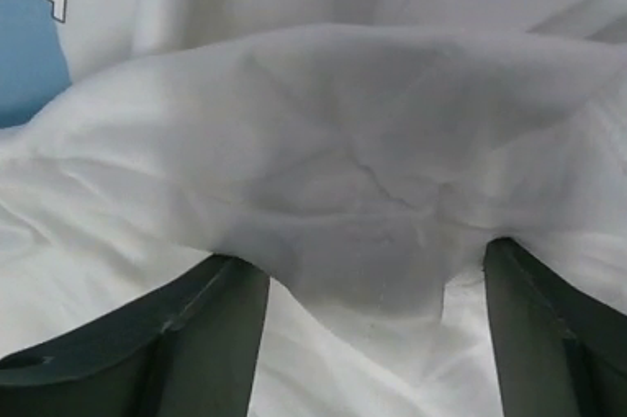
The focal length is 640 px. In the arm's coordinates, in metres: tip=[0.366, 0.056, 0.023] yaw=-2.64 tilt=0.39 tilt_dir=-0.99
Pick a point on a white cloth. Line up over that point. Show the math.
White cloth: pixel (347, 147)
Where the gripper would land: (373, 249)
Gap right in the picture ~ -0.005 m
Gap up in the picture ~ 0.029 m
Picture right, in the arm's axes = (cos(yaw), sin(yaw)) = (cos(-2.64), sin(-2.64)) = (-0.877, -0.481)
Picture up, in the arm's axes = (-sin(yaw), cos(yaw)) = (0.481, -0.877)
Move = gap right * picture right + gap up * picture up = -0.005 * (-0.877, -0.481) + 0.029 * (0.481, -0.877) = (0.018, -0.023) m
Target = tip + move = (0.366, 0.056) + (0.018, -0.023) = (0.384, 0.033) m
Distance to move = sqrt(0.018**2 + (-0.023)**2) = 0.029 m
Lined up to begin with (within 0.02 m)? 0.029 >= 0.02, so no
